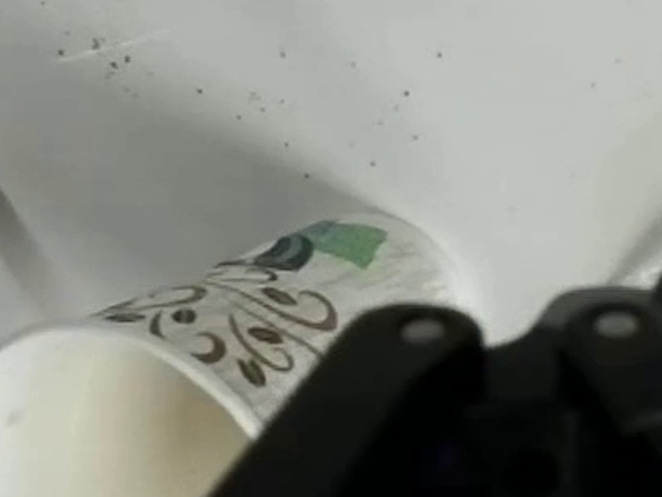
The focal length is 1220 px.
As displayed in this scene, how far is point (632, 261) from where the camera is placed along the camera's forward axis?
32.7 cm

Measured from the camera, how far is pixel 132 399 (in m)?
0.33

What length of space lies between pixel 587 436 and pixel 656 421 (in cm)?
1.4

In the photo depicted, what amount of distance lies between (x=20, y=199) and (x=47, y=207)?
0.033ft

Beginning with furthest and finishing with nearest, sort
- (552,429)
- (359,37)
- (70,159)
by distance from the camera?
(70,159) → (359,37) → (552,429)

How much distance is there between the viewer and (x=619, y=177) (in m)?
0.32

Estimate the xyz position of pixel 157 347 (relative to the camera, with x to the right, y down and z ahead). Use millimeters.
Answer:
(-33, 20, 268)

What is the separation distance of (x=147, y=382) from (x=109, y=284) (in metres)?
0.10

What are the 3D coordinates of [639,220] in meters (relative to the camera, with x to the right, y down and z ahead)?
(0.082, -0.007, 0.322)

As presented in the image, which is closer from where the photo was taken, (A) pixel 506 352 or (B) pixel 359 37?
(A) pixel 506 352

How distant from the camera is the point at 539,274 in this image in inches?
13.53

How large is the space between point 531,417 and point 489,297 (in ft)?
0.81

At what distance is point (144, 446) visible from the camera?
33.1 cm

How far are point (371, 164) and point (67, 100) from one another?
0.10m

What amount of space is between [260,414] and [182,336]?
24 mm

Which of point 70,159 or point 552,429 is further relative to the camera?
point 70,159

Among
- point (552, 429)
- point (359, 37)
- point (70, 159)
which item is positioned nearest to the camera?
point (552, 429)

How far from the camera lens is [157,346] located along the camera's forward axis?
10.60 inches

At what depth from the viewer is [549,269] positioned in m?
0.34

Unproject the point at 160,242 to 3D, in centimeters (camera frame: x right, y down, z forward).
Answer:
(-5.0, -0.2, 40.4)

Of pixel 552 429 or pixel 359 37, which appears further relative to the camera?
pixel 359 37

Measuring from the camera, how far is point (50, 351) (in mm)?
286

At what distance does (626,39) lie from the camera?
305 millimetres
